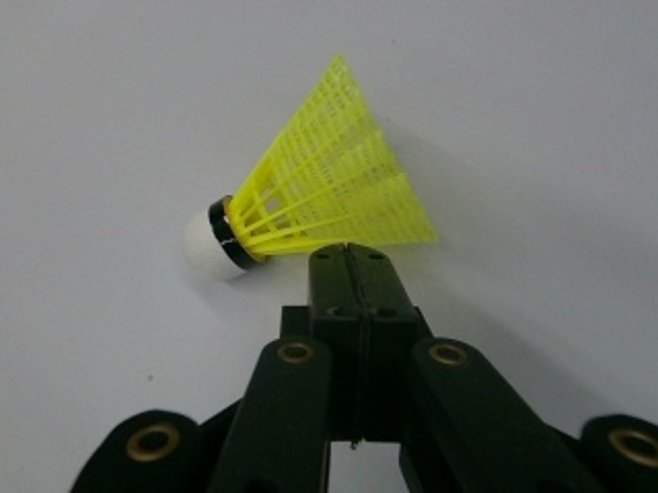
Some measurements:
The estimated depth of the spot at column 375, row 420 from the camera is 7.7 centimetres.
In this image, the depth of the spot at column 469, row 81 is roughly 18.4 centimetres.
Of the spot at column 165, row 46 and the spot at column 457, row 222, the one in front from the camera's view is the spot at column 457, row 222.
